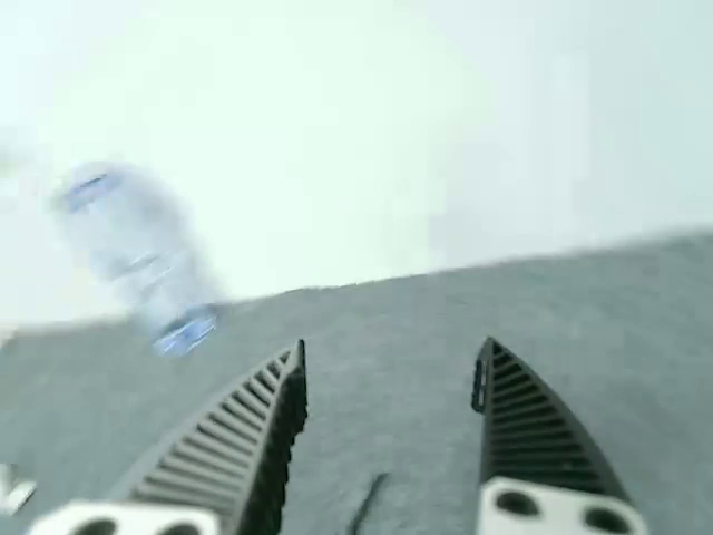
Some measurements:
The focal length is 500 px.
Question: How far does the camera sit from the bottle seen at x=134, y=251?
(a) 0.259 meters
(b) 0.506 meters
(c) 0.989 meters
(d) 0.132 meters
Answer: b

